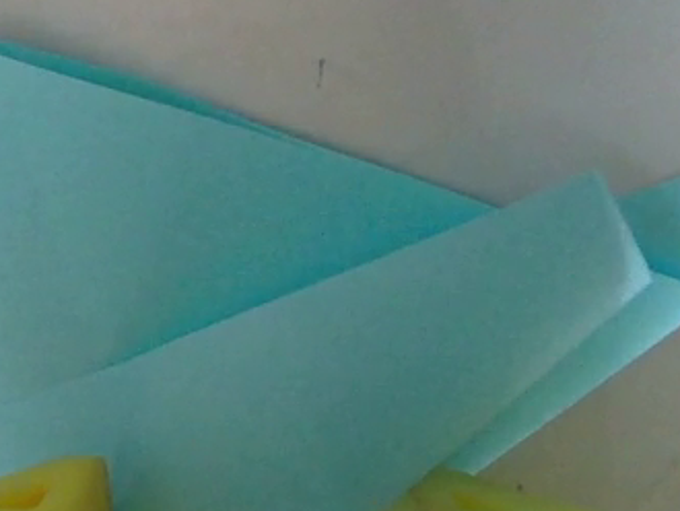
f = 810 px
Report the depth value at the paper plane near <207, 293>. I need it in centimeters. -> Close to 9.2cm.
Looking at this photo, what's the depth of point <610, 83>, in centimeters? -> Roughly 7.7cm.
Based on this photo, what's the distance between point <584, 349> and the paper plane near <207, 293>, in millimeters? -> approx 40mm
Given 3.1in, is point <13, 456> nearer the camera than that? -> no
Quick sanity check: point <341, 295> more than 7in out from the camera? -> no
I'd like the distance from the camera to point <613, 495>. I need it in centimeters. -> 9.0cm from the camera.
